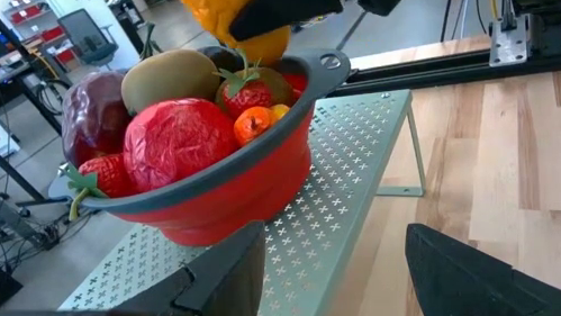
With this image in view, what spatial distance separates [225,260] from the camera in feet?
0.256

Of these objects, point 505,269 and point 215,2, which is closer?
point 505,269

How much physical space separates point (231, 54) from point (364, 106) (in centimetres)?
14.7

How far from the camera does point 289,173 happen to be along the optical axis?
0.258 m

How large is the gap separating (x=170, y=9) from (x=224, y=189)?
237.25 inches

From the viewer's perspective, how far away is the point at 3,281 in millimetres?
2229

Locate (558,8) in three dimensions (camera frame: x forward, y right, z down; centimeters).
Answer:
(45.9, 36.4, -19.6)

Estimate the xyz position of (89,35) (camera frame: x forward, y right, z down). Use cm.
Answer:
(476.2, -239.4, -153.5)

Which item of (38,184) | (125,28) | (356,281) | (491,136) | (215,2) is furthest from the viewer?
(125,28)

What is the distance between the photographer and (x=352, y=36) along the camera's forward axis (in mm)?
3396

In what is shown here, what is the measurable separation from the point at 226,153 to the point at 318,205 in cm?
8.4

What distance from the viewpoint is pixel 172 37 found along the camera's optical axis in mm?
4642

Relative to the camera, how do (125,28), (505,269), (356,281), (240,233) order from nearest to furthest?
(505,269)
(240,233)
(356,281)
(125,28)

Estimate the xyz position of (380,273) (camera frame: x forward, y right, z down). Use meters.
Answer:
(0.354, 0.100, 0.116)

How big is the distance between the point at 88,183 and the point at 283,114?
126 millimetres

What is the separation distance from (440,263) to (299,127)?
0.542ft

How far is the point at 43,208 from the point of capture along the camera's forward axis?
307.7 cm

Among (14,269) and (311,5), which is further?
(14,269)

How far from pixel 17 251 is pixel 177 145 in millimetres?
3071

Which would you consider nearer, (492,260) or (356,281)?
(492,260)

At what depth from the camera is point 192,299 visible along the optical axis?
6.1 cm

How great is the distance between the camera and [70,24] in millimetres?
4631

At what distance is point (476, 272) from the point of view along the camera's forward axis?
7.0 cm
